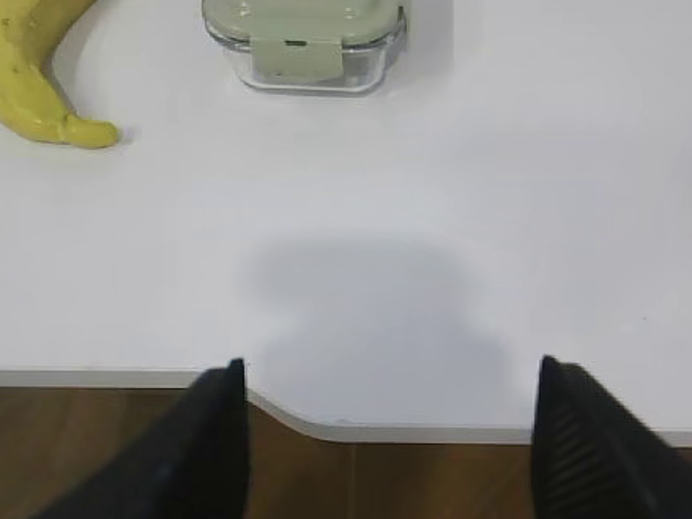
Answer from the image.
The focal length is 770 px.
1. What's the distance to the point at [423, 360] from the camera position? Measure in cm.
34.1
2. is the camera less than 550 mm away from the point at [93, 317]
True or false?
True.
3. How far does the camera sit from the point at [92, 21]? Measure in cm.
48.3
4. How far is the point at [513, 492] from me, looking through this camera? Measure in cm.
114.8
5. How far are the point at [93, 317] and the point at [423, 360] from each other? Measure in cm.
15.1
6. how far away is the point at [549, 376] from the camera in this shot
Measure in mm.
112
